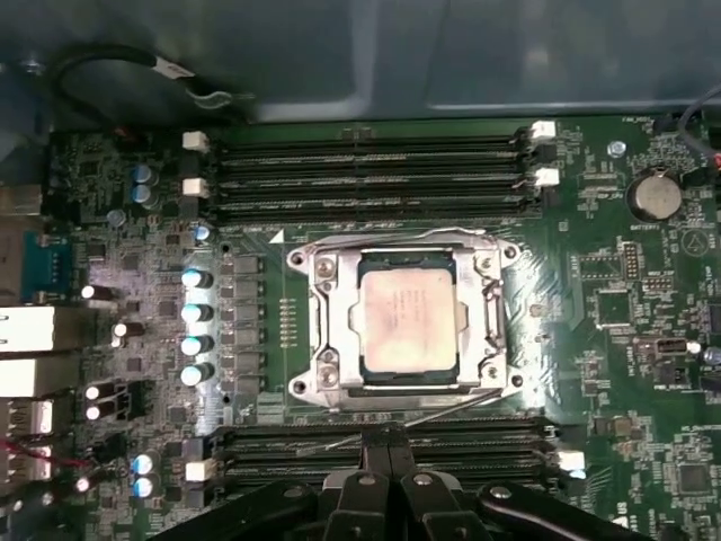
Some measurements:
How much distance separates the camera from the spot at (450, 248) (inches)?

It's 7.6 in away.

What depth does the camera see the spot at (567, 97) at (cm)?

About 19.2 cm.

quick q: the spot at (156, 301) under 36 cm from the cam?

yep

